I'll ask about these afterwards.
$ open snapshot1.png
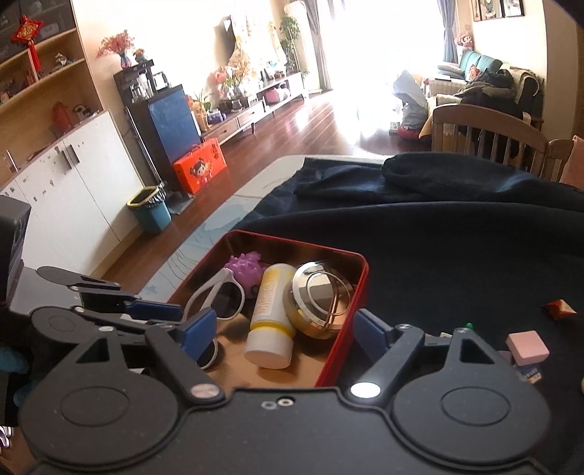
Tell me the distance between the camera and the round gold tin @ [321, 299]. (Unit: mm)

248

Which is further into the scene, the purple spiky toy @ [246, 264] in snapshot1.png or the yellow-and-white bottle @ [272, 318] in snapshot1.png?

purple spiky toy

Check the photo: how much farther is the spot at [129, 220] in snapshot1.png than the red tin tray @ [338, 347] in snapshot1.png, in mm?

1578

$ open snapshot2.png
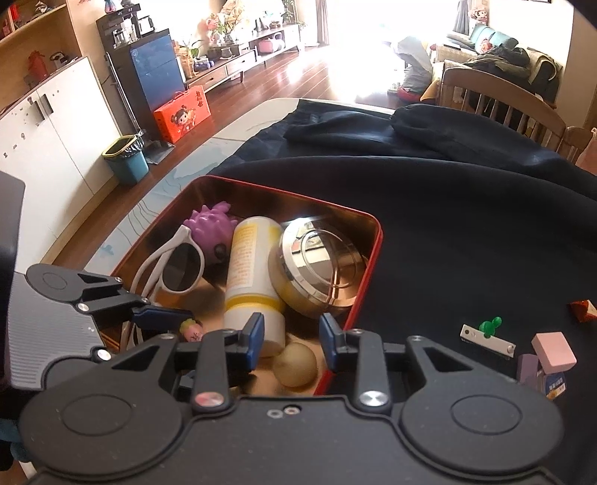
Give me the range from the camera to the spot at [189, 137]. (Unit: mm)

1917

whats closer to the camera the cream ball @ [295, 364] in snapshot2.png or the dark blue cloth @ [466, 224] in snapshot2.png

cream ball

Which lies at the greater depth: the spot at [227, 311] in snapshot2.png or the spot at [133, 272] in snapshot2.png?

spot at [133, 272] in snapshot2.png

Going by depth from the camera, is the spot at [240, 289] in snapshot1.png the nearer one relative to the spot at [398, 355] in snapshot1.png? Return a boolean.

false

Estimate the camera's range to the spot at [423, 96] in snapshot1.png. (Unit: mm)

1877

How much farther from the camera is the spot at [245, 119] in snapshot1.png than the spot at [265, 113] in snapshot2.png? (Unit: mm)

2322

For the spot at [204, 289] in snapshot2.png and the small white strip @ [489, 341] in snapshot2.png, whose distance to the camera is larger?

spot at [204, 289] in snapshot2.png

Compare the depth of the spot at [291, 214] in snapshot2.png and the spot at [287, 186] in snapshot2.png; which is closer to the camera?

spot at [291, 214] in snapshot2.png

